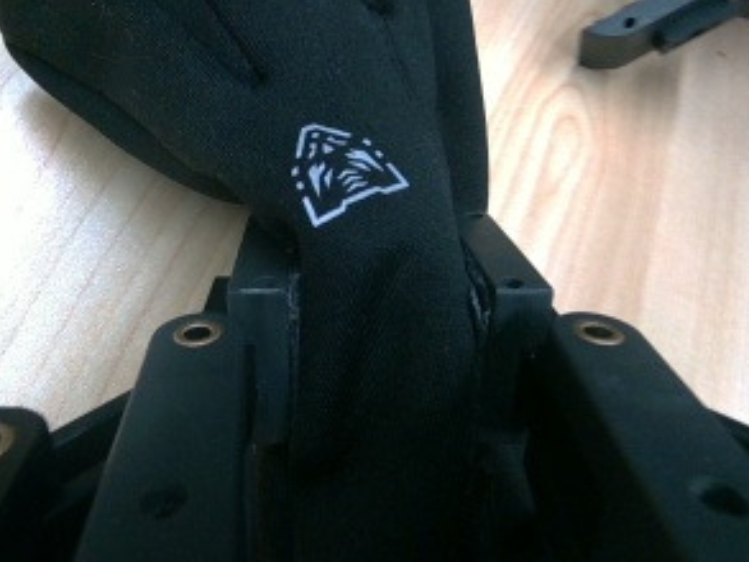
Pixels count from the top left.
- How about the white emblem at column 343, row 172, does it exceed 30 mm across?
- no
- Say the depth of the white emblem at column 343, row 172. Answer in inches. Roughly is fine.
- Looking through the camera, the white emblem at column 343, row 172 is about 3 in away.
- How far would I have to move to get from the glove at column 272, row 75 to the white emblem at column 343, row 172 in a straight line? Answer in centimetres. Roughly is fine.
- The glove at column 272, row 75 and the white emblem at column 343, row 172 are 2 cm apart.
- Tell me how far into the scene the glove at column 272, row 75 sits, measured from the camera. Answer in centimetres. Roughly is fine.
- In this image, the depth of the glove at column 272, row 75 is roughly 9 cm.
